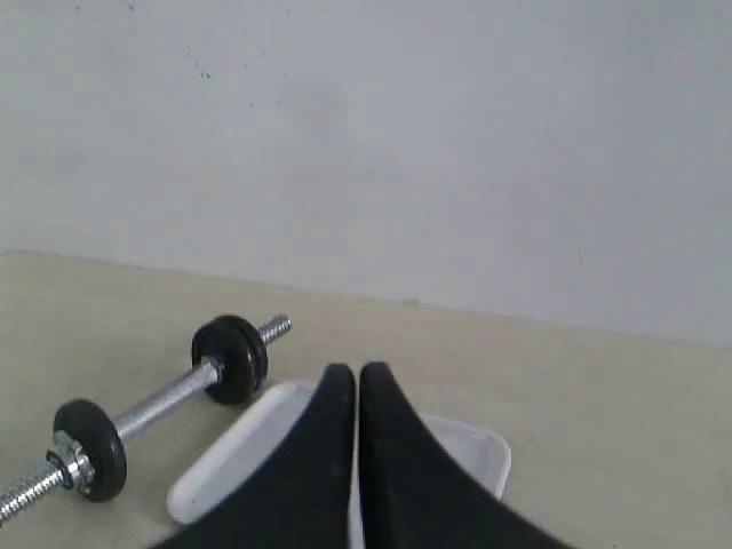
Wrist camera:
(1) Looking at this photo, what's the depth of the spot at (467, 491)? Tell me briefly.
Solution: The spot at (467, 491) is at a depth of 7.2 cm.
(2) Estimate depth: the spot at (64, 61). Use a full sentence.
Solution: The distance from the camera to the spot at (64, 61) is 82.9 cm.
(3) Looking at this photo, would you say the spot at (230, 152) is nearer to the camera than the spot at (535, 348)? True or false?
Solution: False
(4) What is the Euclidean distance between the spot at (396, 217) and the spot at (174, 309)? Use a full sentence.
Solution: A straight line from the spot at (396, 217) to the spot at (174, 309) would be 34.9 cm long.
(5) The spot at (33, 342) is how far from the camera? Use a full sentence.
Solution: The spot at (33, 342) appears at a camera distance of 75.1 cm.
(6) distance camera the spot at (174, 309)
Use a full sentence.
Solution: From the lens, the spot at (174, 309) is about 81.4 cm away.
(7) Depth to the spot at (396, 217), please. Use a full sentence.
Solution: From where the picture was taken, the spot at (396, 217) is about 73.2 cm away.
